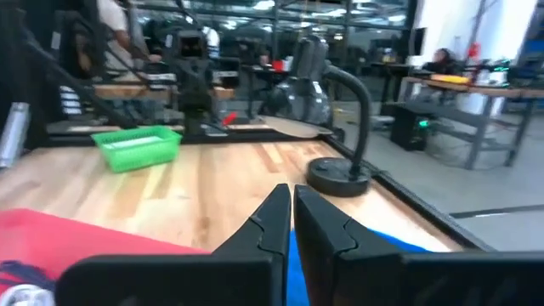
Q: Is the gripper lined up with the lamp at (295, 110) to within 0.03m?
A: no
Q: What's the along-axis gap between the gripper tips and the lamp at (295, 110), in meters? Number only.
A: 0.328
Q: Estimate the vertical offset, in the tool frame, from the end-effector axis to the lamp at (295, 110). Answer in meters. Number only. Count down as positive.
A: 0.037
